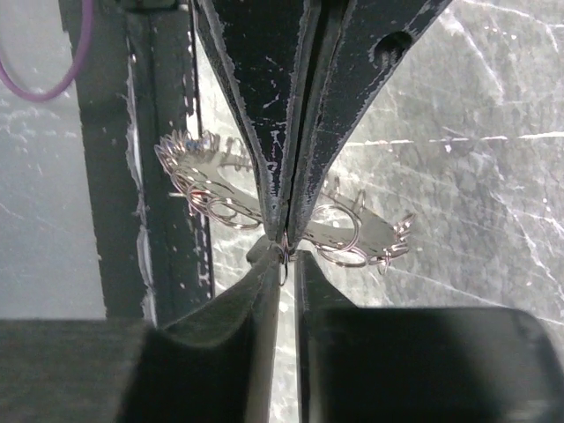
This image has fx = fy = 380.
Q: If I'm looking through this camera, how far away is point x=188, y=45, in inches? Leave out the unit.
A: 15.1
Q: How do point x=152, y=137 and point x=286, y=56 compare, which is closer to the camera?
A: point x=286, y=56
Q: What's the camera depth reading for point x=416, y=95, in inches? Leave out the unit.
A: 15.1
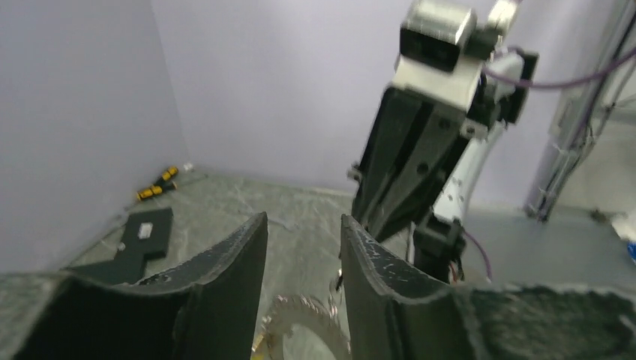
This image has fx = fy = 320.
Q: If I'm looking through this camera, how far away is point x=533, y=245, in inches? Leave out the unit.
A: 28.2
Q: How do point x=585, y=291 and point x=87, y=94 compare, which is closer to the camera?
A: point x=585, y=291
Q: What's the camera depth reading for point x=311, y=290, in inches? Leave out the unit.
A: 24.5
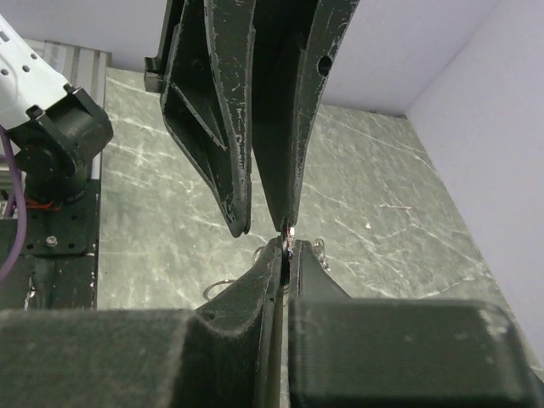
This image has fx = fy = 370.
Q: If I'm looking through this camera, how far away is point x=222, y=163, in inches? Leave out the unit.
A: 6.9
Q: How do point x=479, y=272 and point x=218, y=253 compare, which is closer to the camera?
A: point x=218, y=253
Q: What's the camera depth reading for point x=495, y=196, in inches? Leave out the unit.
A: 28.3
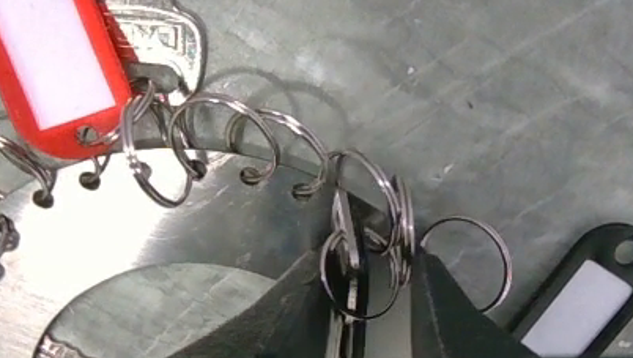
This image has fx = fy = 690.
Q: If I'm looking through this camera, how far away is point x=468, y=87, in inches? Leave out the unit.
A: 5.5
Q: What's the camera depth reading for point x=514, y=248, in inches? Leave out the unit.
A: 6.0
